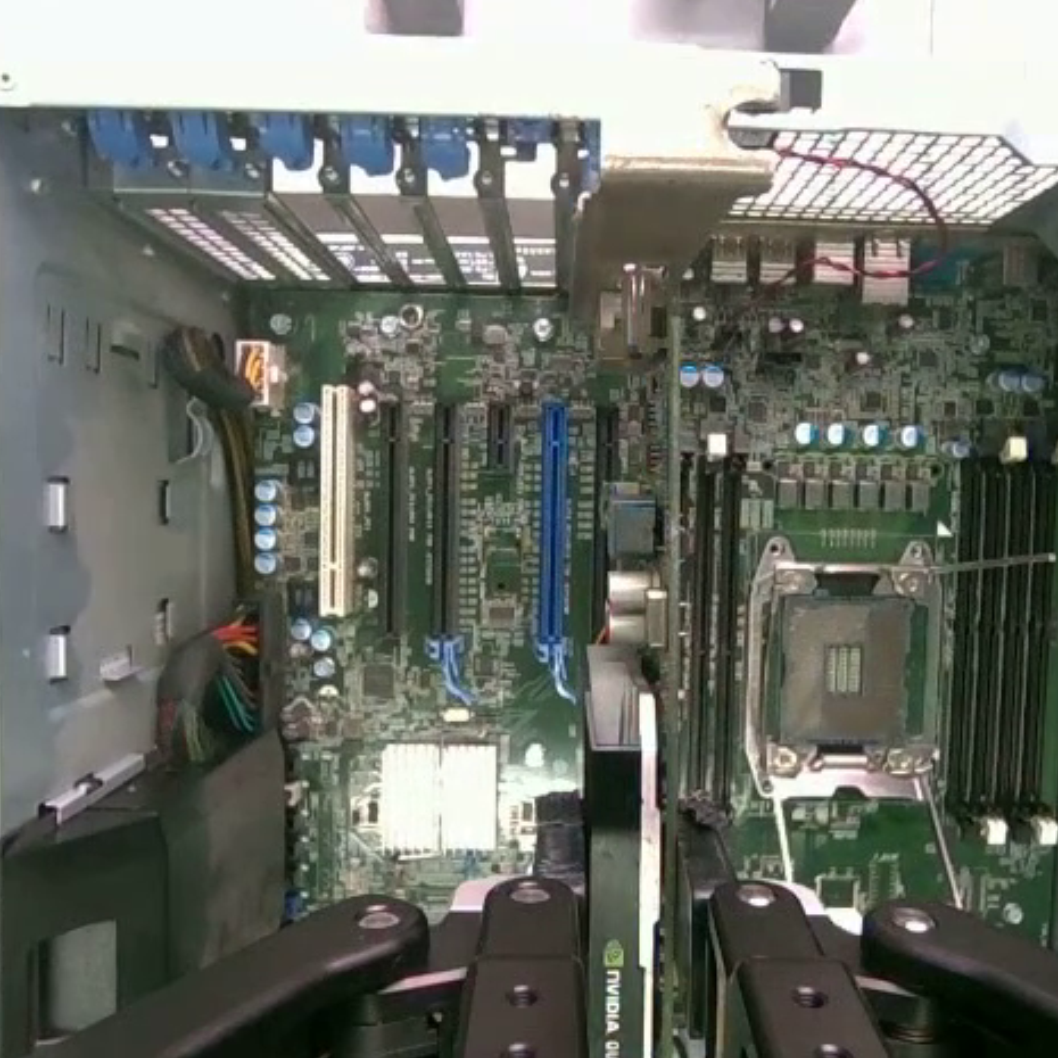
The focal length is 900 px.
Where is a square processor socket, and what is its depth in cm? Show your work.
Position in the image: (842, 647)
Edge pixels: (843, 744), (847, 601)
Apparent size = √((847 − 843)² + (744 − 601)²) = 143 px
True size ≈ 5.7 cm
Depth = focal length × true size ÷ apparent size = 900 × 5.7 ÷ 143 = 35.9 cm
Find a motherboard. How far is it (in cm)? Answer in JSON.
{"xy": [806, 501], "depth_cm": 34.6}
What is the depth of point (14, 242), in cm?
20.5
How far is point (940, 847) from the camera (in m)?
0.330
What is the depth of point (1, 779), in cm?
20.4
